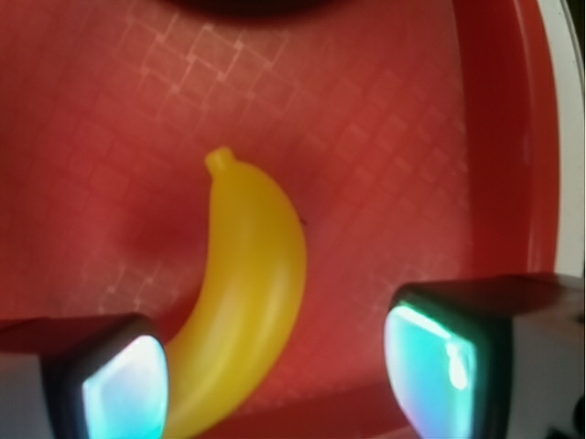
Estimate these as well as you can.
How far is the banana near x=247, y=293 from where the picture was taken, in centimetres? Answer: 6.6 cm
